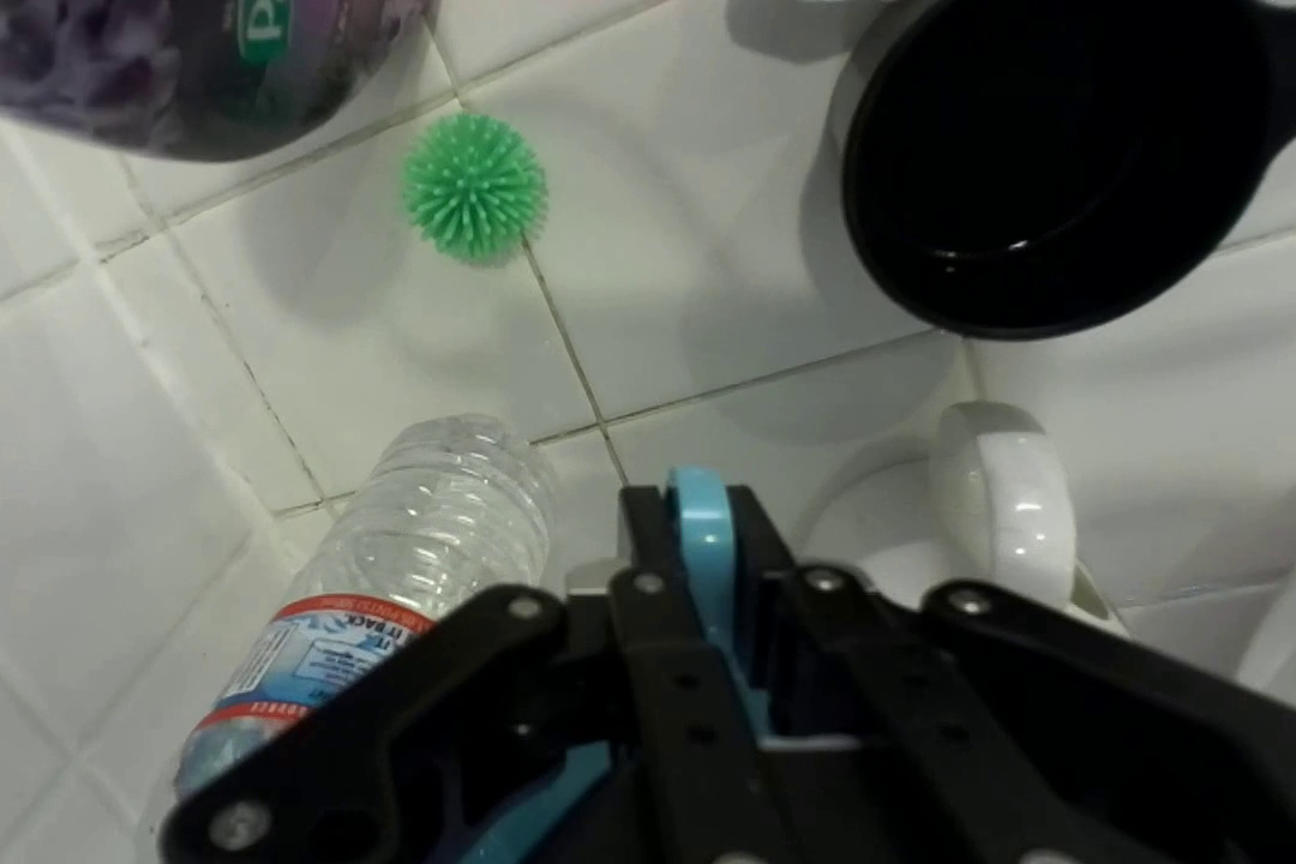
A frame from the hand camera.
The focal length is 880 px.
Input: Swiping on a touchscreen showing this image from the green spiky ball straight over to the blue cup, would the swipe go left or right? Answer in JSON.
Output: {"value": "right"}
Input: If the photo were rotated 90 degrees clockwise, which would be further left: the blue cup or the green spiky ball? Answer in JSON.
Output: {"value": "the blue cup"}
Input: With x increasing to the right across the image, is the x-coordinate of the blue cup less than that of the green spiky ball? Answer in JSON.
Output: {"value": "no"}
